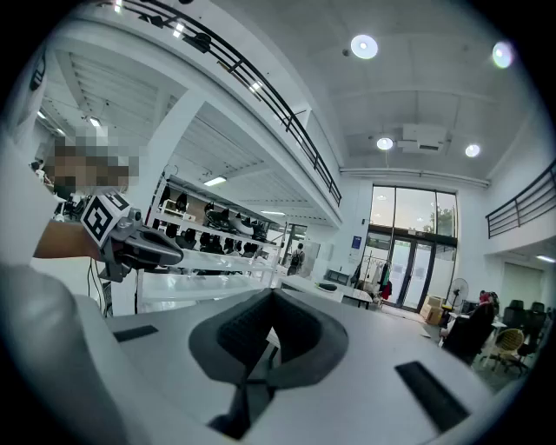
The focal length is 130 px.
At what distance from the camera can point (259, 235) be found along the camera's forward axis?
6.343 ft

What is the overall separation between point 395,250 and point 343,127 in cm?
464.9

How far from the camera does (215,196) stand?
62.80 inches

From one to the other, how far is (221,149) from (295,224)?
452.0 centimetres

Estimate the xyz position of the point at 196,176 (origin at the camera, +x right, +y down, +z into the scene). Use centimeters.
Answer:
(-201.3, -122.5, 290.3)

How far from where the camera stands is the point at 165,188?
1.317 m

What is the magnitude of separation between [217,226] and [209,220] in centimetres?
13.2

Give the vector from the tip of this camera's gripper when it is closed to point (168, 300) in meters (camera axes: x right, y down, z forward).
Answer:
(-1.111, 0.737, 0.912)

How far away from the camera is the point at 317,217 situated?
5.264 metres

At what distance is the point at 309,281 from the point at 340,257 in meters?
4.081

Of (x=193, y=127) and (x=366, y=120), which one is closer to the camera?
(x=193, y=127)

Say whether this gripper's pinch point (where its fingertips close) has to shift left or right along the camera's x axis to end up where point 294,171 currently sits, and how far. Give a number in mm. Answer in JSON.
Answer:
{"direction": "right", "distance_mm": 325}

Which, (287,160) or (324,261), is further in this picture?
(324,261)

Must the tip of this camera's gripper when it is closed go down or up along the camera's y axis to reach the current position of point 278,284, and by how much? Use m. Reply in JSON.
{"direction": "down", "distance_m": 0.356}

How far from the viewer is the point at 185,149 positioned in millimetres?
2133

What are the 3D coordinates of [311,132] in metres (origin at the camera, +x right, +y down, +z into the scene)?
(0.951, -2.501, 3.071)

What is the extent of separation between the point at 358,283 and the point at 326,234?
2.162 m

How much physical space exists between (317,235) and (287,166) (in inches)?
147.38

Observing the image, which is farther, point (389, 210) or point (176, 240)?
point (389, 210)

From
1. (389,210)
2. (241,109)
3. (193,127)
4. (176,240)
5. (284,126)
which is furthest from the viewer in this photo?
(389,210)

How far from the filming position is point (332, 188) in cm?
421.4

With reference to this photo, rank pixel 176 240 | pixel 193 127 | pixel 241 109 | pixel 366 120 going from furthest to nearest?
pixel 366 120 → pixel 176 240 → pixel 193 127 → pixel 241 109

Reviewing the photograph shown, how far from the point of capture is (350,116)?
3110 mm

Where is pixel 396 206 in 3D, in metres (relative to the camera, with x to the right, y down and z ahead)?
(4.457, -0.669, 3.830)

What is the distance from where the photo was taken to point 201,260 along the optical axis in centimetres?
145.9

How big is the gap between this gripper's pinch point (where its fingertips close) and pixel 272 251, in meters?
6.078

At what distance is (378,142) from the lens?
2.987m
